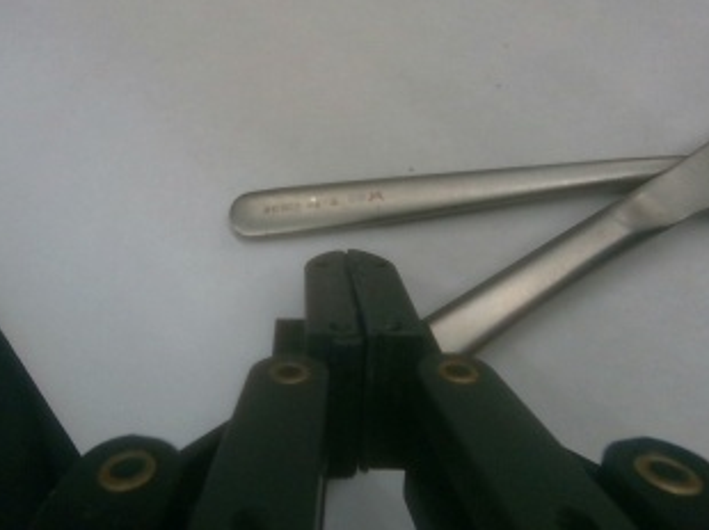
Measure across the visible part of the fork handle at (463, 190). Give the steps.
Actual span ≈ 10.9 cm
Opposite edges: (229, 217), (667, 168)
Span in the image = sqrt((667 - 229)^2 + (217 - 168)^2) = 441 px
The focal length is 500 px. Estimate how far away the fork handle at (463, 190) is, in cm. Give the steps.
Depth = focal length * actual span / span in the image = 500 * 10.9 / 441 = 12.4 cm
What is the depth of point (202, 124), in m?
0.14
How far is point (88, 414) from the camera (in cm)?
11.4
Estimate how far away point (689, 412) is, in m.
0.10
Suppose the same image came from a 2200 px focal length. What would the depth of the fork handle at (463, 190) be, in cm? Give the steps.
Depth = focal length * actual span / span in the image = 2200 * 10.9 / 441 = 54.4 cm
